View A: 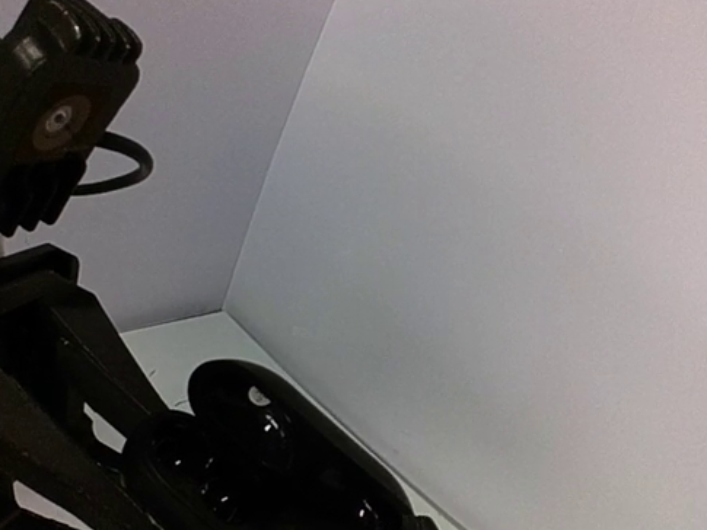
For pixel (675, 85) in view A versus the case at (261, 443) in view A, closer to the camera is the case at (261, 443) in view A.
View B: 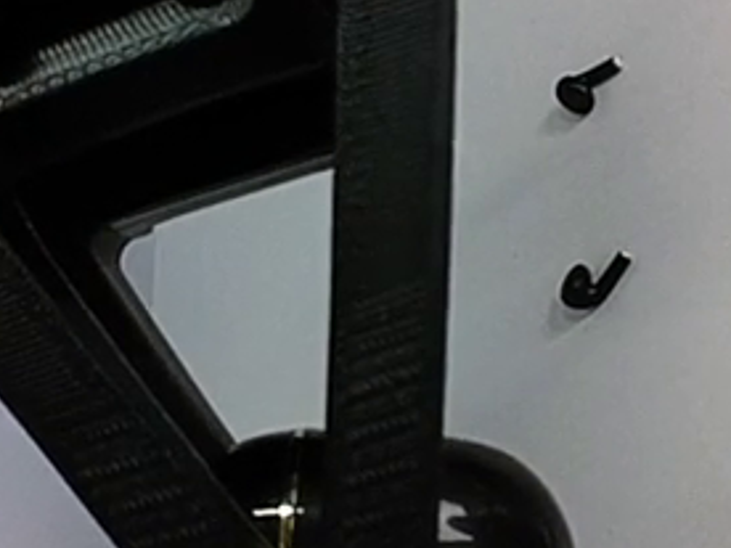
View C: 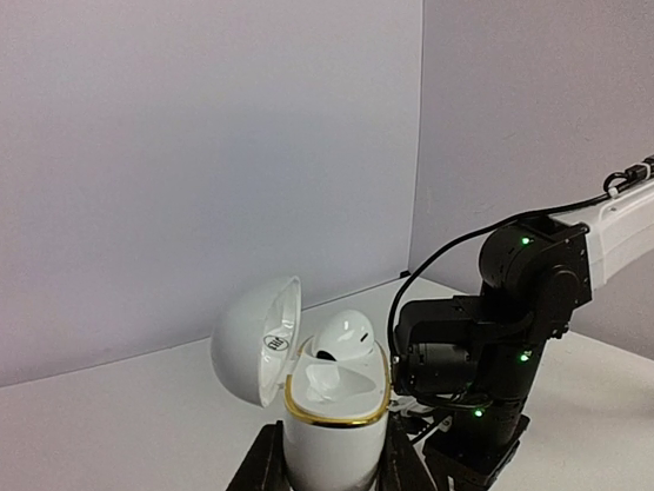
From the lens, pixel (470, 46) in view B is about 0.461 m away.
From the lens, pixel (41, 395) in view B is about 0.068 m away.
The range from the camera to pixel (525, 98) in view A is 0.513 m.
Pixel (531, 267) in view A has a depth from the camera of 0.531 m.
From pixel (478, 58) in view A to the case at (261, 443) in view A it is 0.540 m.
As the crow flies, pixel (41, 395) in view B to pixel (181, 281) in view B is 0.601 m.
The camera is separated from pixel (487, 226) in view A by 0.557 m.
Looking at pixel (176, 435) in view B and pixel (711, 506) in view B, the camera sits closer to pixel (176, 435) in view B.
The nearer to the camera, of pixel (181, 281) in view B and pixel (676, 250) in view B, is pixel (676, 250) in view B.
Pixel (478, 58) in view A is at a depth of 0.539 m.
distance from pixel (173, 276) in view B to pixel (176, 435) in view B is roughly 0.617 m
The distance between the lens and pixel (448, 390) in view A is 0.607 m.
